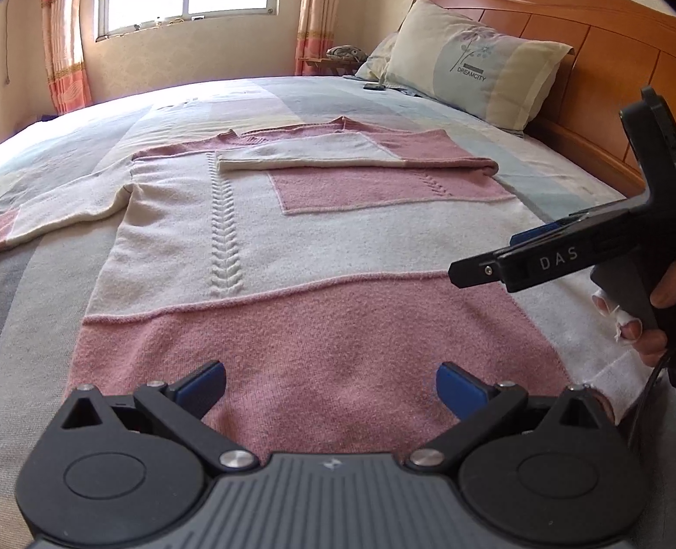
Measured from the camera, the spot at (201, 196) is 29.6 centimetres away.
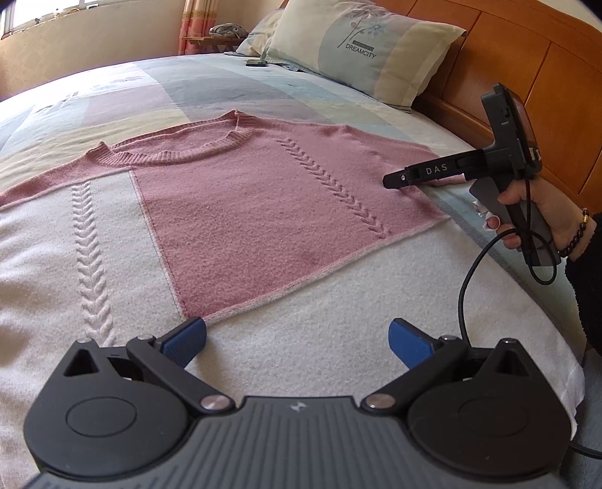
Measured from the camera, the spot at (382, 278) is 20.4 centimetres away.
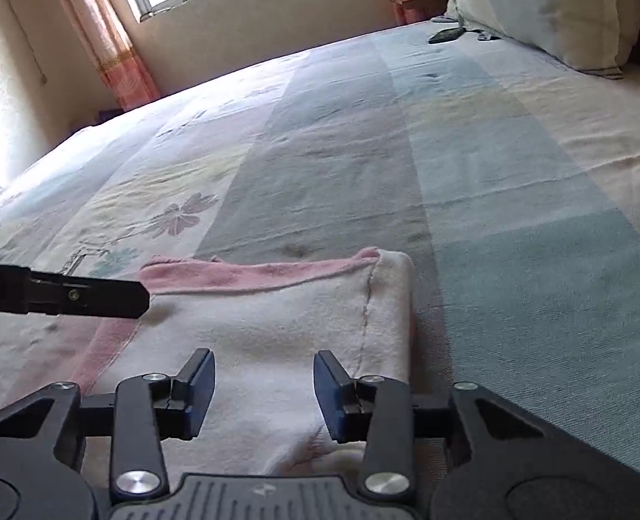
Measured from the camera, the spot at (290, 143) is 61.6 centimetres away.
